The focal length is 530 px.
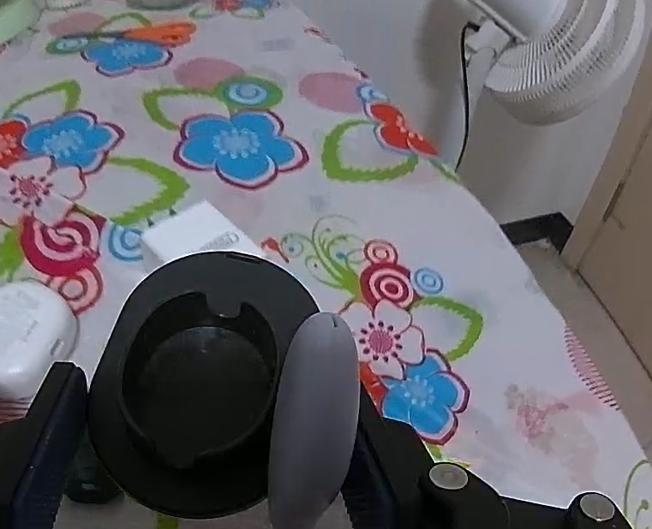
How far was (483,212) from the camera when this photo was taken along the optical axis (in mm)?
300

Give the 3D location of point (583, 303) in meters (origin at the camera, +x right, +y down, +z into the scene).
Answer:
(0.690, 0.106, 1.277)

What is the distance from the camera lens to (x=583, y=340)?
1.197m

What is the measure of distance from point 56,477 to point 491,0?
26.96 inches

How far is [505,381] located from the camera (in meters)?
0.223

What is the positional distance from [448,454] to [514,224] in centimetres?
118.3

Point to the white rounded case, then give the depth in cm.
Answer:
[19,341], 18.0 cm

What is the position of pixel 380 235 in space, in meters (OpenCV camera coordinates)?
(0.029, -0.015, 0.275)

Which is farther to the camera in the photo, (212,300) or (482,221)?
(482,221)

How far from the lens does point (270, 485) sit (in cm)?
9.1

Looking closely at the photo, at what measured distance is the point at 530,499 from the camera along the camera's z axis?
0.185 meters

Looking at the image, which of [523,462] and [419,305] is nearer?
[523,462]

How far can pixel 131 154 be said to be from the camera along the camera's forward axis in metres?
0.299

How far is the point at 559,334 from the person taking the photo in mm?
244

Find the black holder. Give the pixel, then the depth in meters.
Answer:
(194,392), 0.111 meters

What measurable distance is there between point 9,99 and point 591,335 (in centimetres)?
130.4

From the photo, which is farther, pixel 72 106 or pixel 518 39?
pixel 518 39

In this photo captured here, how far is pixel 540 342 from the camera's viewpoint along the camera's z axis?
240 millimetres

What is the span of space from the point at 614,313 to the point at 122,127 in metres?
1.297
